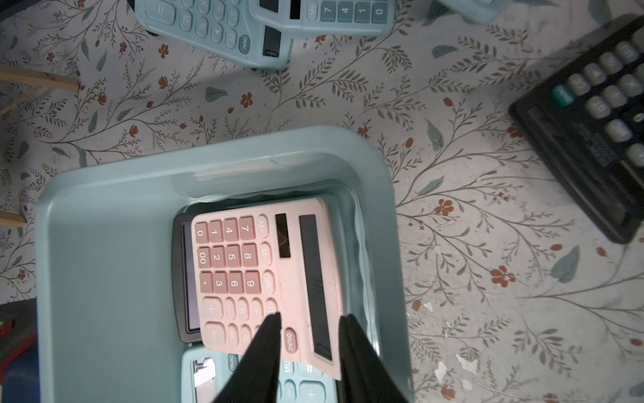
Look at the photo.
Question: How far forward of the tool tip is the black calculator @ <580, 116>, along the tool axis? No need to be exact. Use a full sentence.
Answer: Moving straight along its axis, the tool tip reaches the level of the black calculator @ <580, 116> after 13 centimetres.

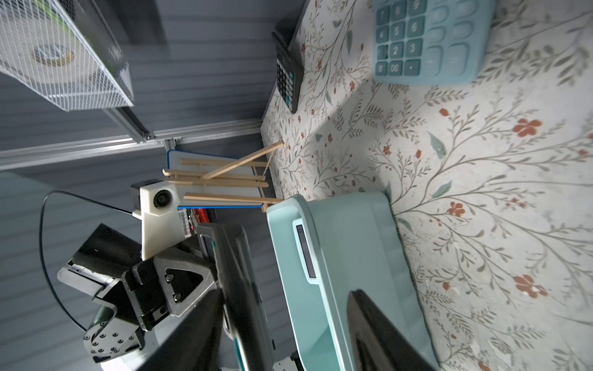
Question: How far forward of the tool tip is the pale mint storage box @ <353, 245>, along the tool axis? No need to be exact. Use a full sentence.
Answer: Moving straight along its axis, the tool tip reaches the level of the pale mint storage box @ <353, 245> after 14 centimetres.

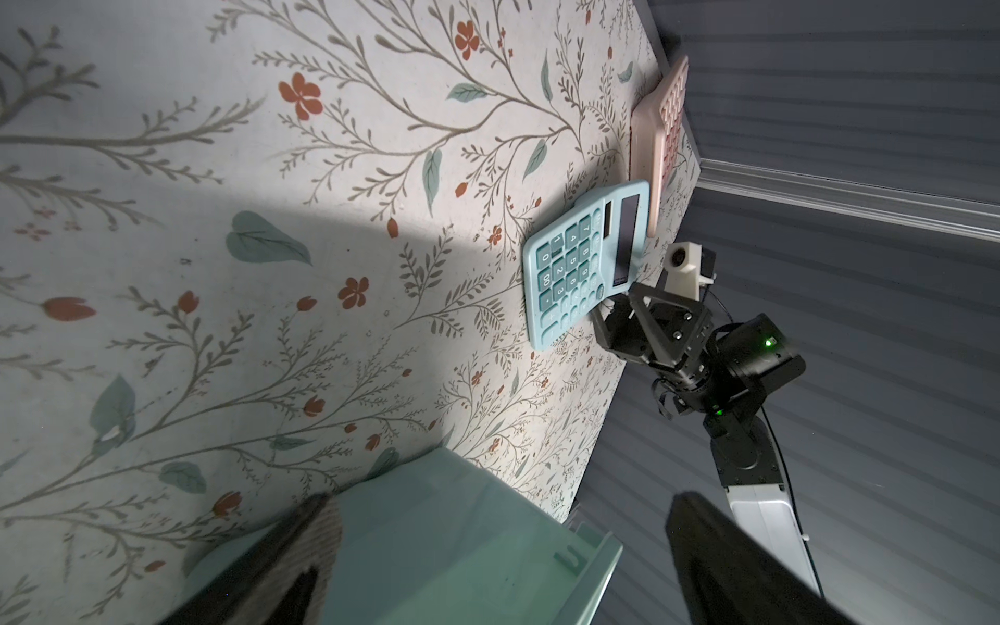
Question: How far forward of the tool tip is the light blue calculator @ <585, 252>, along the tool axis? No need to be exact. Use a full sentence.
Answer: Moving straight along its axis, the tool tip reaches the level of the light blue calculator @ <585, 252> after 25 centimetres.

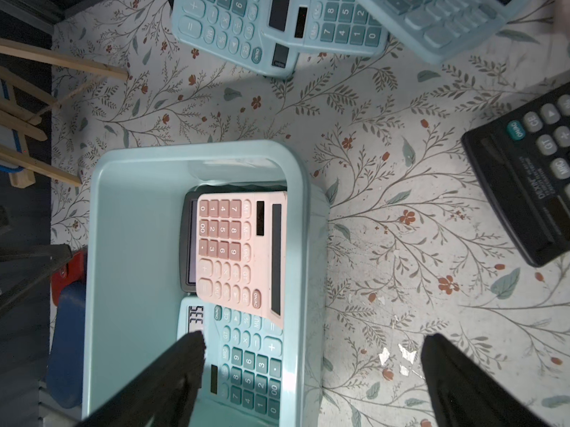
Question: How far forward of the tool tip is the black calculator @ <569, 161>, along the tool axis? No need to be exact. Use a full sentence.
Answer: Moving straight along its axis, the tool tip reaches the level of the black calculator @ <569, 161> after 14 centimetres.

